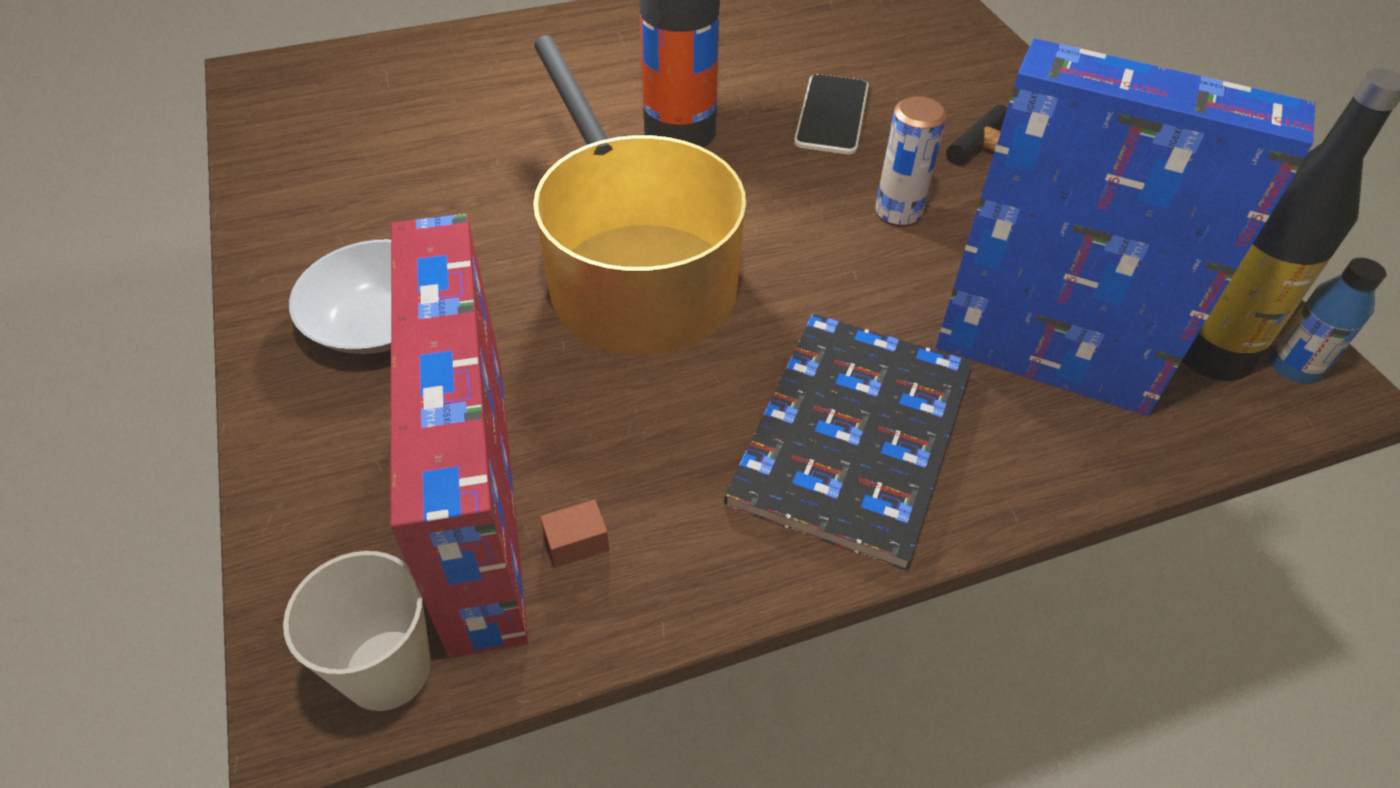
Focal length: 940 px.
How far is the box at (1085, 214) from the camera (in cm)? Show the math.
Real span ≈ 20.2 cm
Opposite edges: (985, 184), (1240, 261)
Span in pixels = √((1240 - 985)² + (261 - 184)²) = 266 px
Distance = focal length · real span / span in pixels = 940 · 20.2 / 266 = 71.4 cm
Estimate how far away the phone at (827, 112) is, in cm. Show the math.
Real span ≈ 7.5 cm
Opposite edges: (802, 108), (861, 119)
Span in pixels = √((861 - 802)² + (119 - 108)²) = 60 px
Distance = focal length · real span / span in pixels = 940 · 7.5 / 60 = 117.5 cm
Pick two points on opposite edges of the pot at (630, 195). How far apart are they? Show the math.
Real span ≈ 20.4 cm
Opposite edges: (535, 195), (744, 195)
Span in pixels = 744 - 535 = 209 px
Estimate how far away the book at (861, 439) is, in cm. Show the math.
Real span ≈ 16.0 cm
Opposite edges: (767, 408), (939, 466)
Span in pixels = √((939 - 767)² + (466 - 408)²) = 182 px
Distance = focal length · real span / span in pixels = 940 · 16.0 / 182 = 82.6 cm
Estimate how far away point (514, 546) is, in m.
0.732
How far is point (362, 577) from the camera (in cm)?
68.1
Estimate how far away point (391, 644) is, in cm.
72.1
